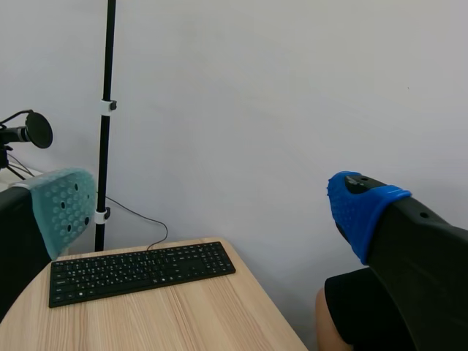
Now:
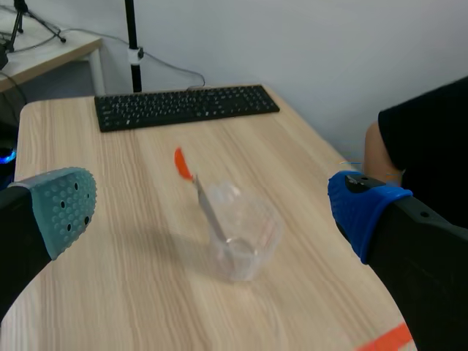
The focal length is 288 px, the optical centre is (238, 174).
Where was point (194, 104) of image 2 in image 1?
[152, 268]
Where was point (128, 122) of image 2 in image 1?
[81, 294]
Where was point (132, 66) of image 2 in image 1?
[97, 225]
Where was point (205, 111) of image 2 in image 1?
[162, 276]
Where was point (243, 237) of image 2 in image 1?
out of view
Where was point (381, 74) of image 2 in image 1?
[327, 239]
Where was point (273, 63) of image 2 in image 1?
[232, 221]
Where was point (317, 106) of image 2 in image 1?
[273, 261]
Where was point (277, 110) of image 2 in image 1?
[233, 271]
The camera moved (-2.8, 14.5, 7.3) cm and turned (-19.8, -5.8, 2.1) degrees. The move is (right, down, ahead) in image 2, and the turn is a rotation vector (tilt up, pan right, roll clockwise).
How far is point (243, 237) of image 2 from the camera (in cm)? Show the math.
Same point in image 1: out of view, so can't triangulate
Depth by eye ~ 42.0 cm
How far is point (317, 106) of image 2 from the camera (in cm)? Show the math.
Same point in image 1: (273, 261)
Lens distortion: small
Corrected for the turn = (273, 261) rotated by (19.8, 5.8, -2.1) degrees = (303, 158)
Shift in y = 158 - 106 = 52 px
Pixels from centre = 158 - 174 = -16 px
Depth = (focal length * move down - pixels from centre * move ahead) / shift = (288 * 14.5 - (-16) * 7.3) / 52 = (4176 - (-116.8)) / 52 = 4292.8 / 52 = 82.6 cm
